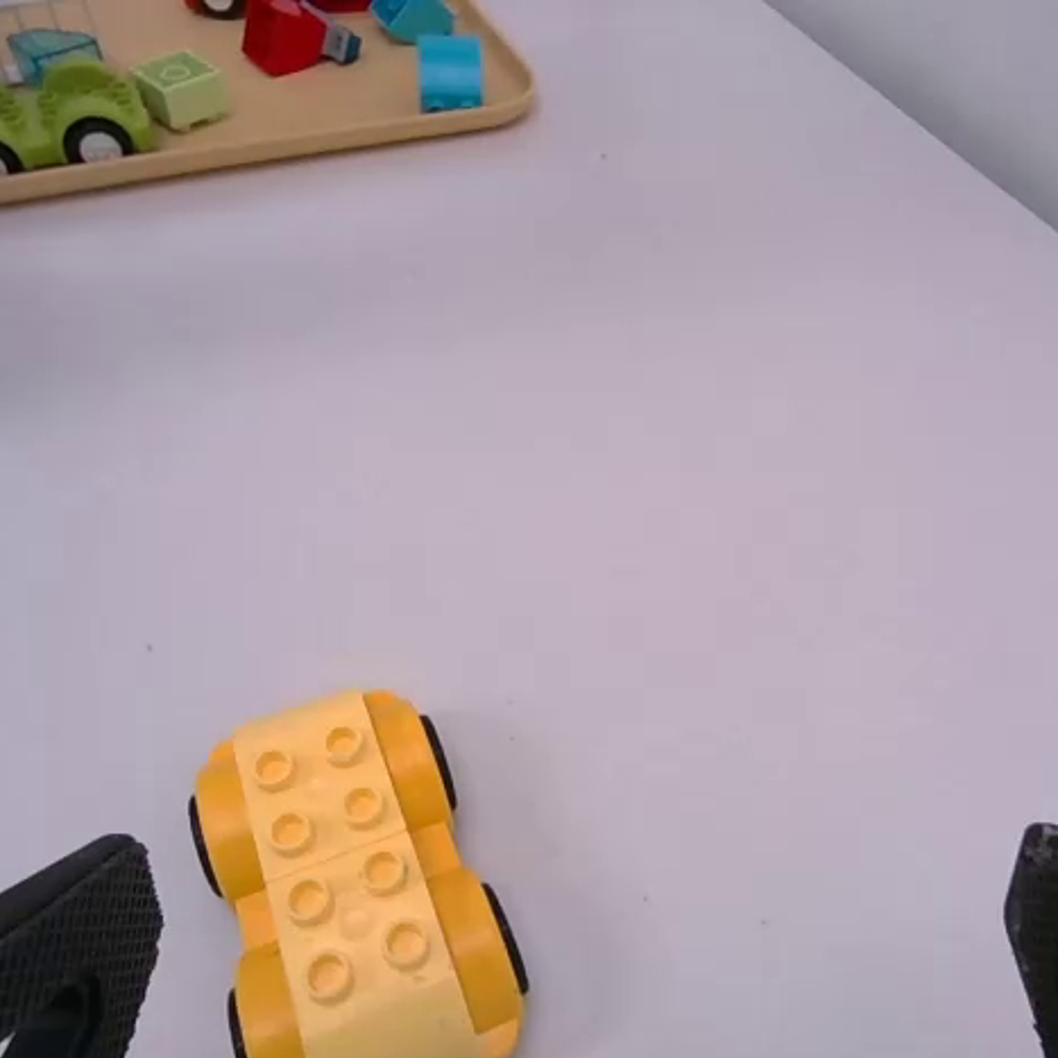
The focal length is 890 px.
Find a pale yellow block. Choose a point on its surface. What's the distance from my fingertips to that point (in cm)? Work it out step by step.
Where the fingertips would meet: at (580, 879), depth ≈ 9.5 cm
Pale yellow block: at (381, 1009), depth ≈ 17.7 cm
Ahead = object depth - fingertip depth = 17.7 - 9.5 = 8.2 cm
Right of the fingertips ≈ -3.9 cm
Down from the fingertips ≈ 5.7 cm
Straight-line distance = √(ahead² + right² + down²) = √(8.2² + (-3.9)² + 5.7²) = 10.7 cm
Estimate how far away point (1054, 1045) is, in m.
0.086
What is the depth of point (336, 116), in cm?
45.9
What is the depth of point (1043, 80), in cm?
45.3
